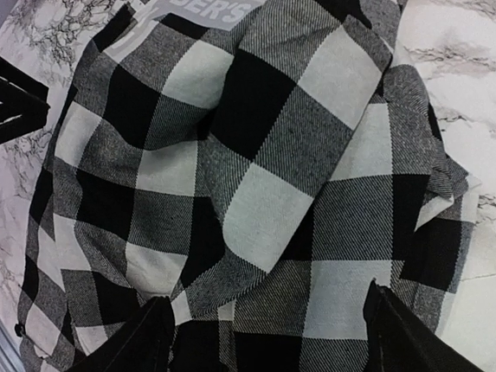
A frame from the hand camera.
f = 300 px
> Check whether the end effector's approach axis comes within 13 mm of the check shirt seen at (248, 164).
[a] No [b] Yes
[a] No
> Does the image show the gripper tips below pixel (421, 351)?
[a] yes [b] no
[b] no
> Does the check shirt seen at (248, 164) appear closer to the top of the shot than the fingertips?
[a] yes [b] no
[a] yes
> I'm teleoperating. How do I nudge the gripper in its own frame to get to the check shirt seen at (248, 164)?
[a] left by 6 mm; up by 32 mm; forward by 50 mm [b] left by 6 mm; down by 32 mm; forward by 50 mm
[a] left by 6 mm; up by 32 mm; forward by 50 mm
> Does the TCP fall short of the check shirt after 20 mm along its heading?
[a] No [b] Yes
[b] Yes
